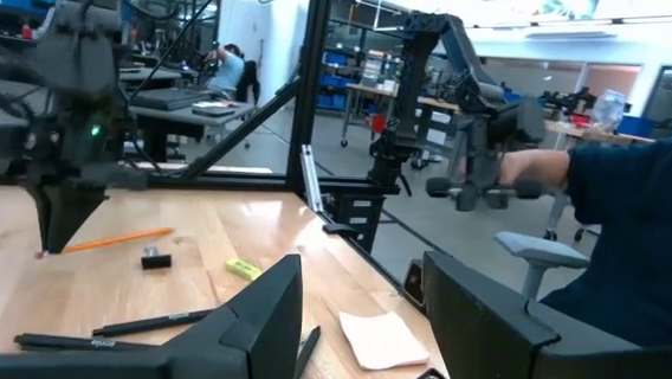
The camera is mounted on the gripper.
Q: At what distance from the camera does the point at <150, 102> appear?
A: Roughly 114.7 cm.
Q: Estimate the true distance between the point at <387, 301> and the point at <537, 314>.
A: About 42.4 cm, straight-line.
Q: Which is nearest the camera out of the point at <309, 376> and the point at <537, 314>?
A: The point at <537, 314> sits closer.
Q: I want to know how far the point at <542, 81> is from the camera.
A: Its depth is about 493.5 cm.
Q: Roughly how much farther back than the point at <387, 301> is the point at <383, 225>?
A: Looks like 266.0 cm.
